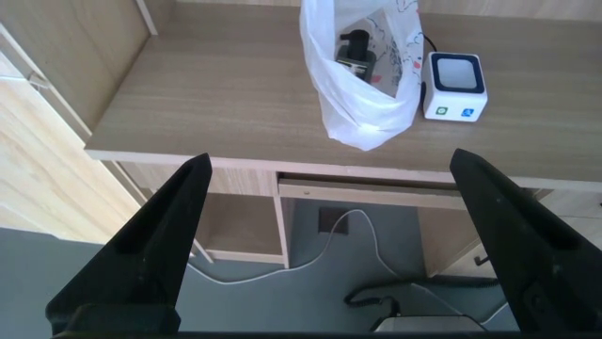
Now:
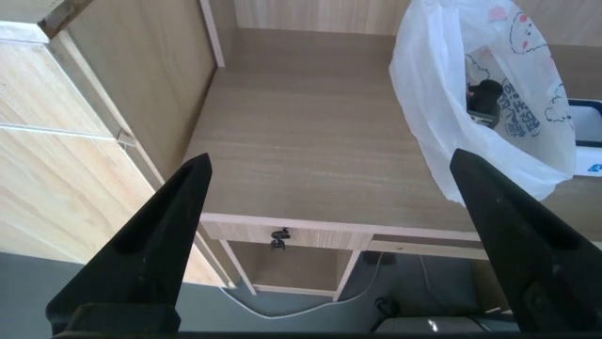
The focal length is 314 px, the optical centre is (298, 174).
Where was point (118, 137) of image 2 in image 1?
[30, 78]
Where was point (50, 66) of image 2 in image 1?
out of view
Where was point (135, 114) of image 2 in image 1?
[48, 60]
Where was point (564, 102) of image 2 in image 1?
[420, 47]
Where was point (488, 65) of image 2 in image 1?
[383, 26]
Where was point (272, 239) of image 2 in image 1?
hidden
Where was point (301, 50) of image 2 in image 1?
[230, 21]
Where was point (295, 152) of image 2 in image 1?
[207, 103]
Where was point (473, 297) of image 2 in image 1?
[419, 263]
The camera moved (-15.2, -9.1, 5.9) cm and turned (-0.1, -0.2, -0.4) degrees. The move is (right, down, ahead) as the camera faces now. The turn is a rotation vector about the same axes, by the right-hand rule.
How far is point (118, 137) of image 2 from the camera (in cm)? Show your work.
Same point in image 1: (30, 78)
Lens distortion: small
Corrected for the turn = (30, 78) rotated by (0.1, 0.2, 0.4) degrees = (32, 76)
Shift in x = 32 - 118 = -86 px
Pixels from centre = 32 - 298 = -266 px
Depth = (focal length * move right - pixels from centre * move ahead) / shift = (314 * (-15.2) - (-266) * 5.9) / (-86) = (-4772.8 - (-1569.4)) / (-86) = -3203.4 / (-86) = 37.2 cm
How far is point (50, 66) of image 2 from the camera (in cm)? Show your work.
Same point in image 1: out of view, so can't triangulate
Depth by eye: about 28.3 cm
